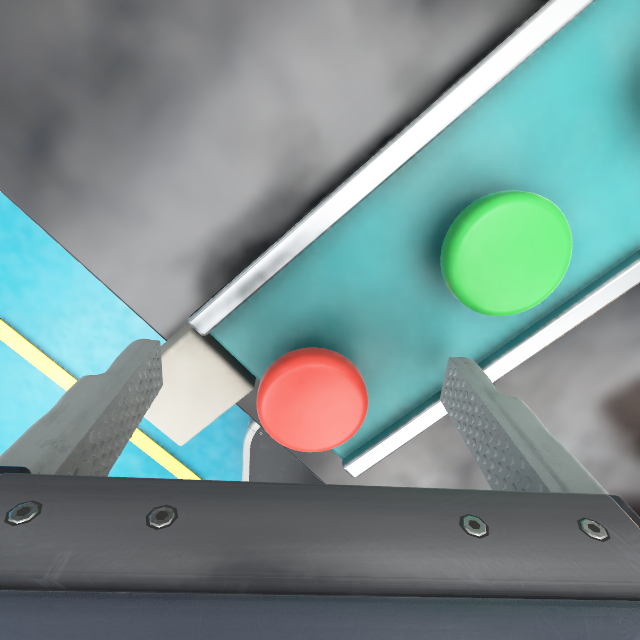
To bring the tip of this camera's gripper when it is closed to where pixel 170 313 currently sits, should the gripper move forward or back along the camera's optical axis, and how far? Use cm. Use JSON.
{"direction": "forward", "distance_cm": 4.3}

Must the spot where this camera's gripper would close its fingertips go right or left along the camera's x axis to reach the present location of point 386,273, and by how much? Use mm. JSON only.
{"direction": "right", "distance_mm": 33}

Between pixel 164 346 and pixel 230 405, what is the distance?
0.141 feet

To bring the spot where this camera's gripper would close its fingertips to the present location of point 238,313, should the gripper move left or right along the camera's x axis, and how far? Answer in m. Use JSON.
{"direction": "left", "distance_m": 0.029}

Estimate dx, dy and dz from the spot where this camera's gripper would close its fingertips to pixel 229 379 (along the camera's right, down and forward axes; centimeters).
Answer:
(-3.6, 0.7, 2.4)

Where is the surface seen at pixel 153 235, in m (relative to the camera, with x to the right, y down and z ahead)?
(-0.078, -0.039, 0.192)

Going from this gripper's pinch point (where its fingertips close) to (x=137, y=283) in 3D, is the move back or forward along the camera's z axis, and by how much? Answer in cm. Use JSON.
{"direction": "forward", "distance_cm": 3.7}

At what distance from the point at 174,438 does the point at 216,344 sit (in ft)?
0.17

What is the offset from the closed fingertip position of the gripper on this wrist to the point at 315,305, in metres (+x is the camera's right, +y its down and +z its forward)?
(0.004, -0.026, 0.010)

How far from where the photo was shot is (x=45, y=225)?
188 millimetres

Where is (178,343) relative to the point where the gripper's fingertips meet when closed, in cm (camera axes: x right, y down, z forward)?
(-5.6, -1.0, 1.7)

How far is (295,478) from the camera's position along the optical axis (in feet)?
3.32

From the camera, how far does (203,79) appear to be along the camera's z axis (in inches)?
6.69

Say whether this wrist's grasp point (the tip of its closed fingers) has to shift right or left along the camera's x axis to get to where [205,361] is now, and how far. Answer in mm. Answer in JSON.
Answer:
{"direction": "left", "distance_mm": 46}

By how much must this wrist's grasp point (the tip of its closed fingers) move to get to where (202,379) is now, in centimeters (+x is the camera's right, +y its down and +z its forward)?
(-4.8, 0.7, 2.4)

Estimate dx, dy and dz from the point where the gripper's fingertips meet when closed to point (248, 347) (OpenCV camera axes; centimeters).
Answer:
(-2.6, -0.8, 1.6)

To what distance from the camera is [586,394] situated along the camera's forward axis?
235 millimetres

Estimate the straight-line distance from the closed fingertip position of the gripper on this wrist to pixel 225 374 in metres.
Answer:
0.04

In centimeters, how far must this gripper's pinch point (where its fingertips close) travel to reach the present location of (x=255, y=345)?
2.9

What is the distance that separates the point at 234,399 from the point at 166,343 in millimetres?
45
